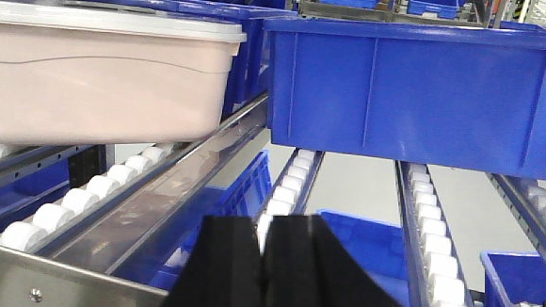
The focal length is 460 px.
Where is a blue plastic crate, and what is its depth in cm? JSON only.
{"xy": [456, 97], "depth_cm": 58.3}
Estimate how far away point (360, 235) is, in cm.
122.5
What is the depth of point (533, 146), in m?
0.577
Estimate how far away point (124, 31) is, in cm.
48.1
